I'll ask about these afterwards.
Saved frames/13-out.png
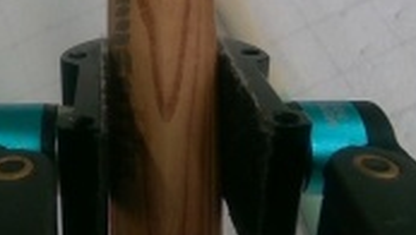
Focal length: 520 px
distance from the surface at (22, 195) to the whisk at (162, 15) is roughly four centimetres
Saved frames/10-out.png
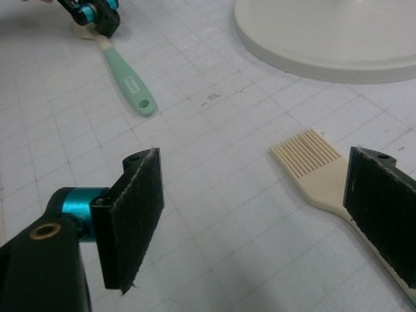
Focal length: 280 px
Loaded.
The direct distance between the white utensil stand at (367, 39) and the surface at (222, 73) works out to eleven centimetres.
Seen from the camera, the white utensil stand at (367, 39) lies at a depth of twenty centimetres.
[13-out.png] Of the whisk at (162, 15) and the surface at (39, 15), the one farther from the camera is the surface at (39, 15).
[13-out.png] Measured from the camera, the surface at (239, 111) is eight centimetres away.
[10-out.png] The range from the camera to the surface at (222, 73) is twenty-three centimetres.
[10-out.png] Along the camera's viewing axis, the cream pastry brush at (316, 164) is fifteen centimetres out.
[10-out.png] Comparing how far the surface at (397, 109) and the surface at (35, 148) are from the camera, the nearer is the surface at (397, 109).
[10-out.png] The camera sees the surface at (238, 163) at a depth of seventeen centimetres.
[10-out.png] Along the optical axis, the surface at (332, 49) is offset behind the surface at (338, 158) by five centimetres.
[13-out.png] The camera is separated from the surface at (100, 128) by seven centimetres.
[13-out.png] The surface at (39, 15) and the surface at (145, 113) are twelve centimetres apart.
